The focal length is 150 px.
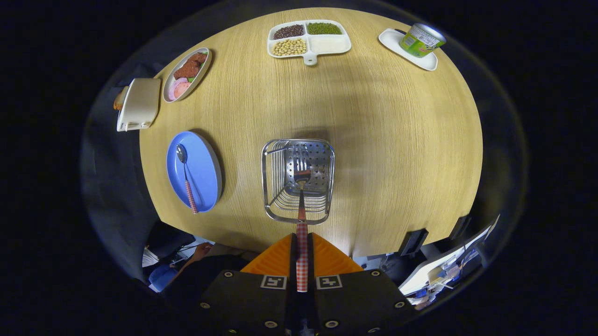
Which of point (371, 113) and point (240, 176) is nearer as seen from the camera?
point (371, 113)

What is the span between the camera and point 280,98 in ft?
0.74

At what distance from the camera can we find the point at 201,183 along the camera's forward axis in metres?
0.30

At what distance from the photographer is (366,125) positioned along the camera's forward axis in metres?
0.21

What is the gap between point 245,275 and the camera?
6.4 cm

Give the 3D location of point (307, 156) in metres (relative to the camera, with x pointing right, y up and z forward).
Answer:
(0.007, 0.031, 0.227)

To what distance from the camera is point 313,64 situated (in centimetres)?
18.8

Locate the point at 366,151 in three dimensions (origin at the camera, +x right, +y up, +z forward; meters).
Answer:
(0.102, 0.041, 0.226)

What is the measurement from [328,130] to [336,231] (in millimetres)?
216

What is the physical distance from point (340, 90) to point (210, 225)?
1.500 feet

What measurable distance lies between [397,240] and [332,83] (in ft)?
1.25

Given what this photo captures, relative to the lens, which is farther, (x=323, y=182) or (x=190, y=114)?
(x=190, y=114)

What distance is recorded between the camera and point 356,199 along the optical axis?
25.2 centimetres

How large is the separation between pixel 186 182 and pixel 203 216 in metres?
0.12

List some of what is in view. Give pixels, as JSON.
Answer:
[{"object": "fork", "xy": [302, 219]}, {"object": "holder", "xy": [298, 179]}]

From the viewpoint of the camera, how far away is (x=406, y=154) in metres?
0.21

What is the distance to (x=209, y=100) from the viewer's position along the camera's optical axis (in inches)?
9.67

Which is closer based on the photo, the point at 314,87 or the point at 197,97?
the point at 314,87
